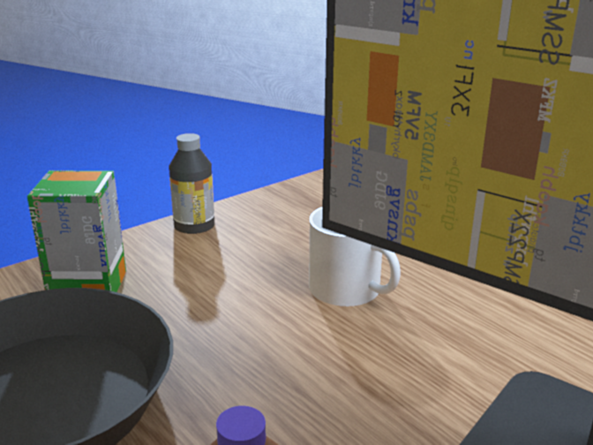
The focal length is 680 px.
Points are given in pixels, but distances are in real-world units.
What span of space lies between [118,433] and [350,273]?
0.993 feet

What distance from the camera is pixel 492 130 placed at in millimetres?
498

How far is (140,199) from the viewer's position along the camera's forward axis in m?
2.56

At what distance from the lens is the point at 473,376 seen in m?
0.66

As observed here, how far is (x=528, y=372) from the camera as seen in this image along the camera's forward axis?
25.50 inches

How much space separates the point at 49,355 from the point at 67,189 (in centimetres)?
17.5

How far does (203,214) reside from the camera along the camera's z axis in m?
0.91

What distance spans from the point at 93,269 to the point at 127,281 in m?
0.07

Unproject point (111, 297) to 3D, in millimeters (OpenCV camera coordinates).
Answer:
(-192, 77, 700)

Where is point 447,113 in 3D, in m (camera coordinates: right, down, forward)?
(0.113, -0.082, 0.515)

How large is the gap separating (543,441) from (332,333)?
9.09 inches

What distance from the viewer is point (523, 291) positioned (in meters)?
0.53

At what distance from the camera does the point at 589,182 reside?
46.9 centimetres

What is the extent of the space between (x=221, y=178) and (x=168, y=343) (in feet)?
7.00

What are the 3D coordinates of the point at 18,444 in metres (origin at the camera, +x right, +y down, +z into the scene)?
(-0.234, 0.187, 0.565)

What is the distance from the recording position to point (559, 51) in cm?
45.0

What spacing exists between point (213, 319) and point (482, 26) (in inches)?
16.43

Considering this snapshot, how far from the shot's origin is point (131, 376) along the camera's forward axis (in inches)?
25.38
